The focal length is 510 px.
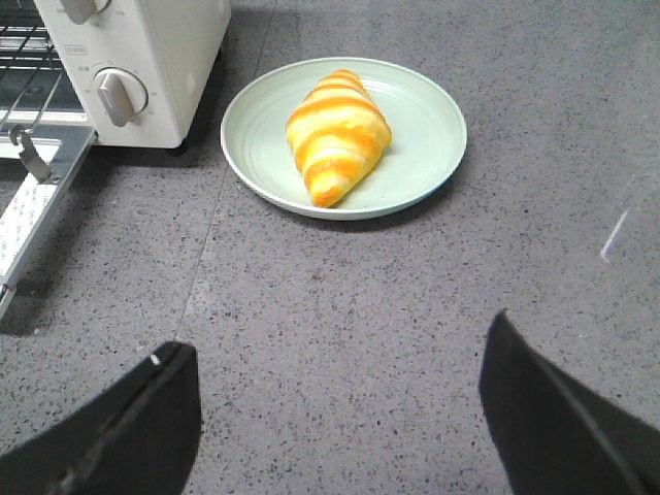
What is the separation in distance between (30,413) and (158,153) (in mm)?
223

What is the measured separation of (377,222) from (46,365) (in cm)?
23.6

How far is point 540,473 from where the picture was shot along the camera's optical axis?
8.8 cm

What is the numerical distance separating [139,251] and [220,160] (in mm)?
106

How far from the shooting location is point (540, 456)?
0.287 ft

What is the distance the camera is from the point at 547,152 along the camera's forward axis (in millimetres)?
428

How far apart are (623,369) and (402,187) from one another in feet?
0.622

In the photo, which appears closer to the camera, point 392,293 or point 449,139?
point 392,293

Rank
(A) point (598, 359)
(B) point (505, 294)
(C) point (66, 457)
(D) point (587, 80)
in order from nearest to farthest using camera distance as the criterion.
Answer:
1. (C) point (66, 457)
2. (A) point (598, 359)
3. (B) point (505, 294)
4. (D) point (587, 80)

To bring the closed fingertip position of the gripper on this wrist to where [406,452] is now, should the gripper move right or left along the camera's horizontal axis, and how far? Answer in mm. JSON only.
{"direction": "right", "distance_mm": 40}

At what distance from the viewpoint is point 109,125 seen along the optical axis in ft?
1.239

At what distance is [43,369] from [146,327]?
62 millimetres

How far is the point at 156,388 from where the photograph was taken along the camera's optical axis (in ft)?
0.304

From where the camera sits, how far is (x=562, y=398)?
0.083m

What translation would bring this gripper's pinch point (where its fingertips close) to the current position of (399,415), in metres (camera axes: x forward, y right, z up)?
(0.171, 0.038, -0.069)

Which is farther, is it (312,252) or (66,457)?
(312,252)

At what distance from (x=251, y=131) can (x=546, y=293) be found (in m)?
0.262

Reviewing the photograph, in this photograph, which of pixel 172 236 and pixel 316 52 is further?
pixel 316 52

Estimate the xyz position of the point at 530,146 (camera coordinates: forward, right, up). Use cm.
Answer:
(43.2, 17.2, 7.5)

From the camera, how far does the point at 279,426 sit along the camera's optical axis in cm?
28.4

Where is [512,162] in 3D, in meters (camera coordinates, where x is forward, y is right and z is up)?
(0.420, 0.153, 0.060)

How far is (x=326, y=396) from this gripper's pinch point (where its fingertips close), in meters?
0.188

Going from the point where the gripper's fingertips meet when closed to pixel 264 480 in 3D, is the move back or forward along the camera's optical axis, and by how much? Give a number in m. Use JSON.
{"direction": "forward", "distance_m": 0.150}

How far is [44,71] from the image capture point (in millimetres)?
445

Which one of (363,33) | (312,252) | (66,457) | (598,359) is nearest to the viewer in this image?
(66,457)

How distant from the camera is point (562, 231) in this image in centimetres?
37.2

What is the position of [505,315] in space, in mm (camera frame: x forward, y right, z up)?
(326, 114, -51)
